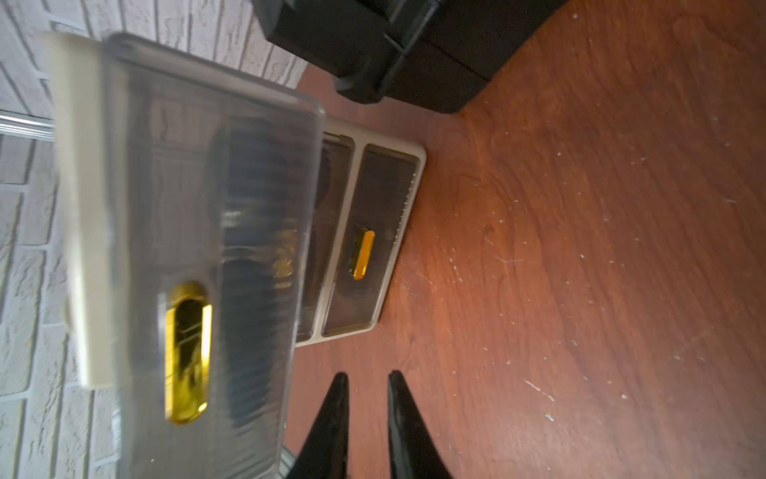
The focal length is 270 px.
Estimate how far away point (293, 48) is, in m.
0.146
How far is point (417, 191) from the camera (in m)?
0.278
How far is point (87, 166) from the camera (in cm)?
14.2
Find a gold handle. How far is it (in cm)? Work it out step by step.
Location: (190, 308)
Opposite edges: (185, 423), (189, 281)
Size in pixels = √((189 − 185)² + (423 − 281)²) = 142 px
Real size ≈ 5.2 cm
Depth = focal length × real size ÷ size in pixels = 270 × 5.2 ÷ 142 = 9.9 cm
